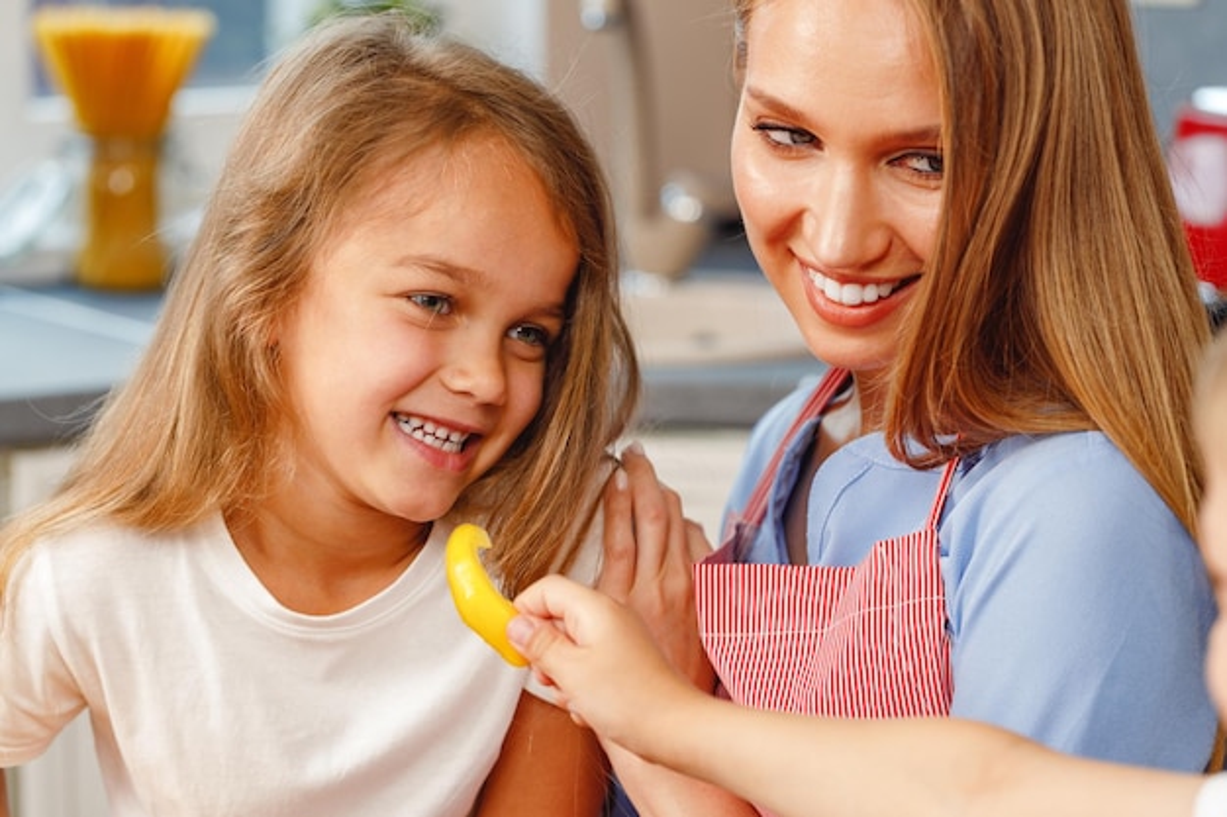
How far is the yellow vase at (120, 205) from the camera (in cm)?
253.7
